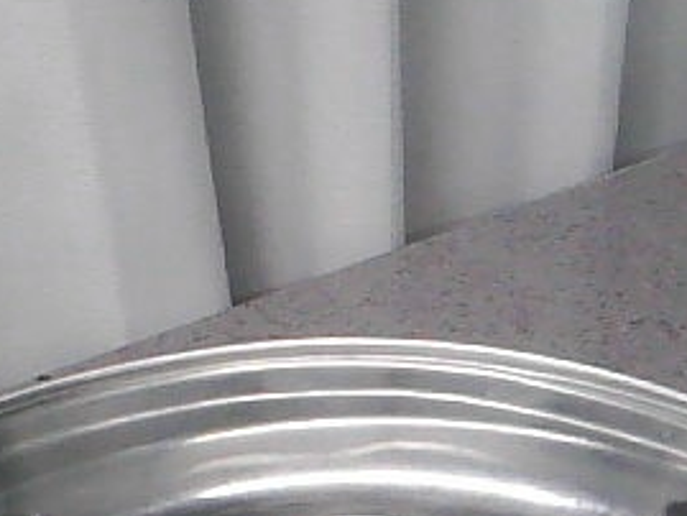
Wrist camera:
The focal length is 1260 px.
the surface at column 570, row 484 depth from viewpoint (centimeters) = 22.2
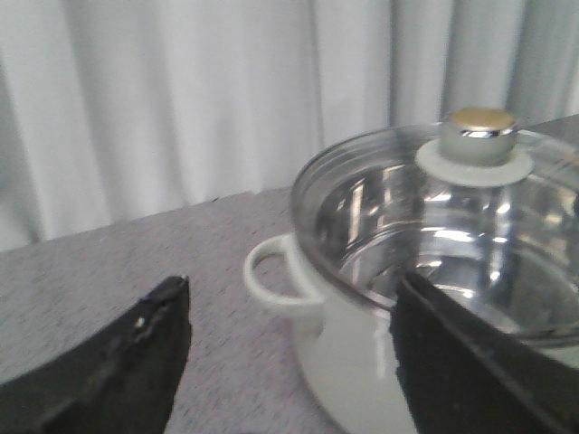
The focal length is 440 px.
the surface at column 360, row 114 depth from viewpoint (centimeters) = 62.6
